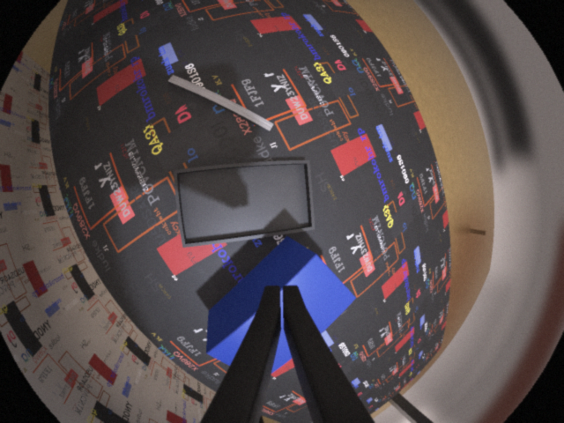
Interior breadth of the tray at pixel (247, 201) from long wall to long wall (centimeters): 6.9
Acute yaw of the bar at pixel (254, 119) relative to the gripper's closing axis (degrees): 29
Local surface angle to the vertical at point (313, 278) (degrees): 90
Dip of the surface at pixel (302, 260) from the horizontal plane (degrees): 89
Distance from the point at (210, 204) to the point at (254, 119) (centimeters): 10.0
